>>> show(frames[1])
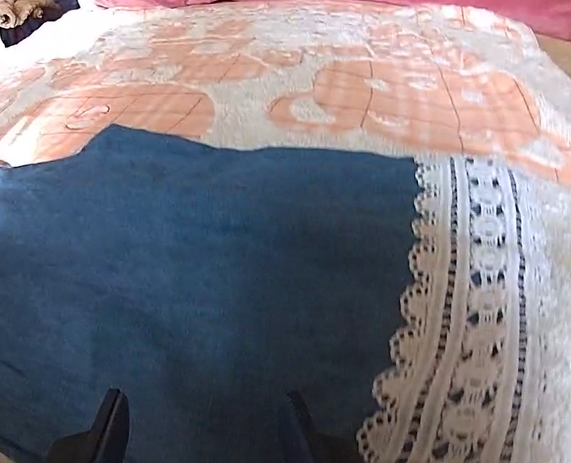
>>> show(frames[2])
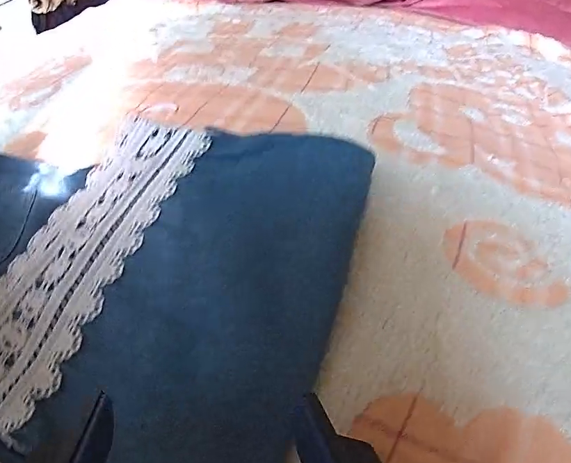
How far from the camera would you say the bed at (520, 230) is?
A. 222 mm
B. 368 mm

A

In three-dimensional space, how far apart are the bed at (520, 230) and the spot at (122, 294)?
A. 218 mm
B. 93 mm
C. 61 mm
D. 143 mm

A

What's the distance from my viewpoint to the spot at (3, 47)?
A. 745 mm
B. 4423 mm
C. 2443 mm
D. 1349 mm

D

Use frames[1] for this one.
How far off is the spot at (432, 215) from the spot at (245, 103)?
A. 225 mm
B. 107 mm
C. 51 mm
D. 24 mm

A

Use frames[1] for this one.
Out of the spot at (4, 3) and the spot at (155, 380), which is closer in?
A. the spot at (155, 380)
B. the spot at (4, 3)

A

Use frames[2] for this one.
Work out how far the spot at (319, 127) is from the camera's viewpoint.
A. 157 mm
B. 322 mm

B

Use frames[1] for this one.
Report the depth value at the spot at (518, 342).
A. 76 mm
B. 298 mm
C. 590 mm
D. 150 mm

D

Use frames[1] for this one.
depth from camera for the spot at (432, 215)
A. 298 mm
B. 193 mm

B

